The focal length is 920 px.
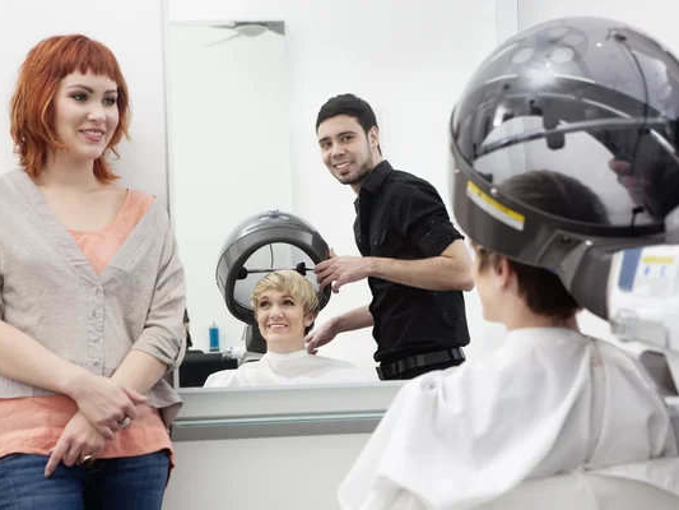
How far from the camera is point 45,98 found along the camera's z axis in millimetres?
2304

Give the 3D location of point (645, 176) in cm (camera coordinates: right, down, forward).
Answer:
(43, -11, 128)

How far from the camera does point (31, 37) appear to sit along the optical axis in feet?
8.61

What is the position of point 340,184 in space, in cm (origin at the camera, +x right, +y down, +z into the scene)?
(0, -21, 279)

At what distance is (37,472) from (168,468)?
1.17ft

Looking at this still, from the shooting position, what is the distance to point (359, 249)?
2765 mm

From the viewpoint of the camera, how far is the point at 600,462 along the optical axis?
1297mm

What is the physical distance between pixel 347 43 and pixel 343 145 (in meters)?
0.31

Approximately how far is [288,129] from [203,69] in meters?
0.30

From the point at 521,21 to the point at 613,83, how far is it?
167 cm

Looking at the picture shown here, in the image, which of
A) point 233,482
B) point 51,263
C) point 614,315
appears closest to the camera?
point 614,315

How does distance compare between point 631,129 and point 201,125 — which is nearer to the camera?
point 631,129

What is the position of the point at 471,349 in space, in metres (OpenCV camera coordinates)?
(0.40, 0.28, 2.76)

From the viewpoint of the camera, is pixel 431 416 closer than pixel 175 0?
Yes

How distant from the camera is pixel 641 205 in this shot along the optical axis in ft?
4.18

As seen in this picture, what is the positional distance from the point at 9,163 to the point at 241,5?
0.83m

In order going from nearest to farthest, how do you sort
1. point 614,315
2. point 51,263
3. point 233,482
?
point 614,315
point 51,263
point 233,482

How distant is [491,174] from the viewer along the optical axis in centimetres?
131

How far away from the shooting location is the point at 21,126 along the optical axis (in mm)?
2370

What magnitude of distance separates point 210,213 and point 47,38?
654 millimetres

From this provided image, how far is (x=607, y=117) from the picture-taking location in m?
1.28

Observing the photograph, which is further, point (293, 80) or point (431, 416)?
point (293, 80)

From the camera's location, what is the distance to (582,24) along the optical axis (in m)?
1.36
